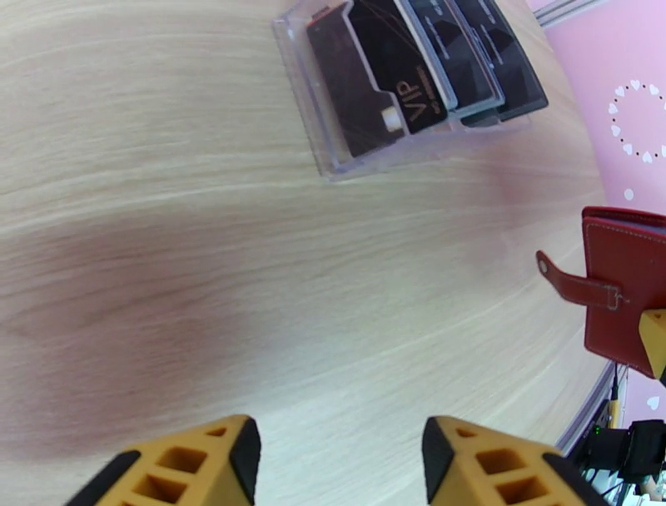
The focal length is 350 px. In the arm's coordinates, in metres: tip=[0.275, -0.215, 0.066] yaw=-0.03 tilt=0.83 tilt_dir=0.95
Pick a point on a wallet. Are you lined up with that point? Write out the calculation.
Wallet: at (623, 285)
Spot straight below the gripper: (267, 393)
Gap right in the image ≈ 0.164 m
Gap up in the image ≈ 0.043 m
Image right, in the arm's axes = (cos(yaw), sin(yaw)) = (cos(-0.03), sin(-0.03)) = (1.000, -0.030)
Image up, in the arm's axes = (-sin(yaw), cos(yaw)) = (0.030, 1.000)
Move = gap right · image right + gap up · image up = 0.164 · (1.000, -0.030) + 0.043 · (0.030, 1.000) = (0.165, 0.038) m
Target = tip + move = (0.275, -0.215) + (0.165, 0.038) = (0.440, -0.177) m
Length of the move = √(0.165² + 0.038²) = 0.169 m
Lined up (within 0.02 m)? 0.169 ≥ 0.02, so no
